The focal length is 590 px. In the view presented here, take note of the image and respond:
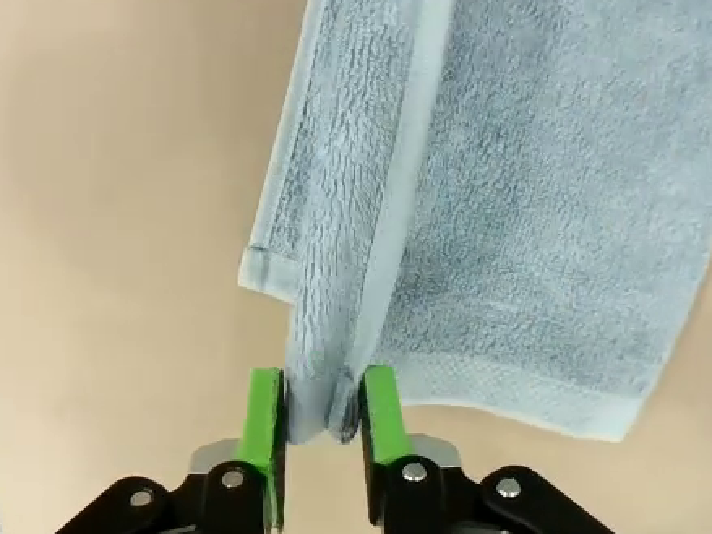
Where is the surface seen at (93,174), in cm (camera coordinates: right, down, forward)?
(-10.6, -3.7, 21.9)

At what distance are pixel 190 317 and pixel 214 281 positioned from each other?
0.021m

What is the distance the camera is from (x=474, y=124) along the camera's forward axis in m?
0.186

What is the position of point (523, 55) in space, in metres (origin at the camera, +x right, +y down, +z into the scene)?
(0.055, -0.067, 0.177)

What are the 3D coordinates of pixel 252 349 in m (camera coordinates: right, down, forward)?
(-0.041, 0.033, 0.232)

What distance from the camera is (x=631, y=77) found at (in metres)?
0.173

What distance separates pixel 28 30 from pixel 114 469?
21.5cm

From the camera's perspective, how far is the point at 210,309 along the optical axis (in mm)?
230

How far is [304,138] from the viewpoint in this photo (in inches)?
7.83

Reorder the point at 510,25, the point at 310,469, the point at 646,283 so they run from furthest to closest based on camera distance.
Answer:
the point at 310,469 → the point at 646,283 → the point at 510,25

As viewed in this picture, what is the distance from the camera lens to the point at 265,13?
7.39 inches

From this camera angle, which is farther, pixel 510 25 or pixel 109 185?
pixel 109 185

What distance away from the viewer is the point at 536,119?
0.600ft

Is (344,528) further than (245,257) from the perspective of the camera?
Yes

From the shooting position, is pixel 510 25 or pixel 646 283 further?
pixel 646 283

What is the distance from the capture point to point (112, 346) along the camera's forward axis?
0.245m

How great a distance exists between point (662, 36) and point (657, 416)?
144 mm

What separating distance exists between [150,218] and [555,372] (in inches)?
6.55

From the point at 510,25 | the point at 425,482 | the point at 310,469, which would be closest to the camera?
the point at 425,482

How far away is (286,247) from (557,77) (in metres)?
0.113

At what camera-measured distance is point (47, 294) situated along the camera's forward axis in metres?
0.243

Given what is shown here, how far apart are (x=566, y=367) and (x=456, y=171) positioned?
0.085m

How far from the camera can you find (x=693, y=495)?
0.222 m
